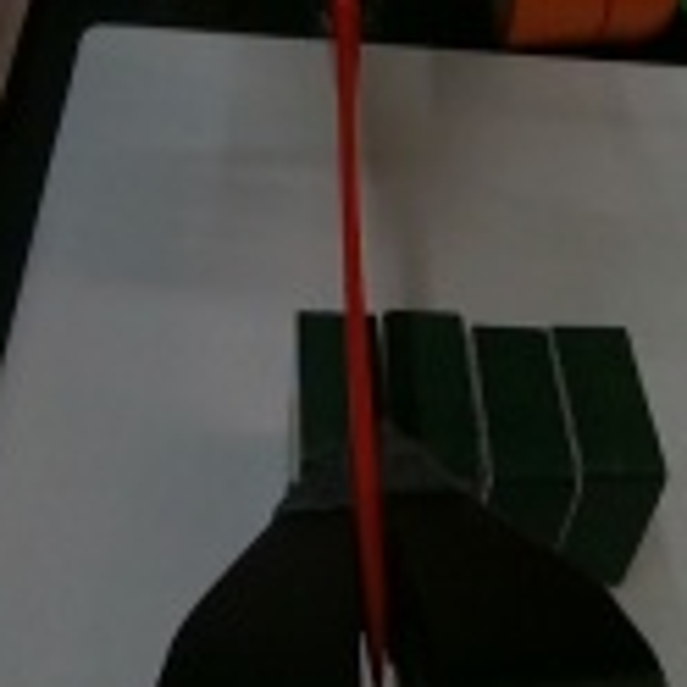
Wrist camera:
[request] Depth-wise, which is further back, the white cutting board at 157,285 or the dark green sushi roll at 501,429? Answer in JSON.
[reply] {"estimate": "white cutting board"}
[request] how far between the dark green sushi roll at 501,429 and the white cutting board at 157,285
(in cm) Answer in JSON.
[reply] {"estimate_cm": 11.7}
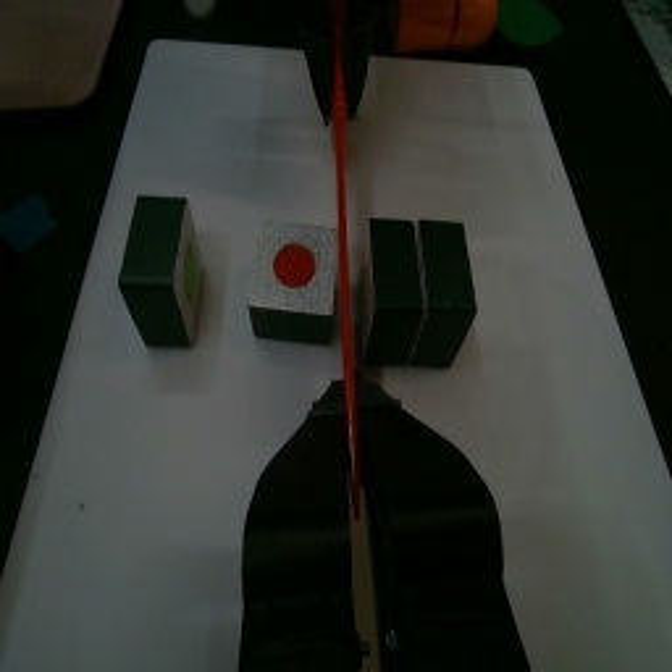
[request] Depth-wise, which is further back, the single block at 158,271 or the point at 166,122? Answer in JSON.
[reply] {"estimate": "point at 166,122"}
[request] how far between the white cutting board at 539,473 and the single block at 158,271
(in cm) Answer in JSON.
[reply] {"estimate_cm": 15.9}
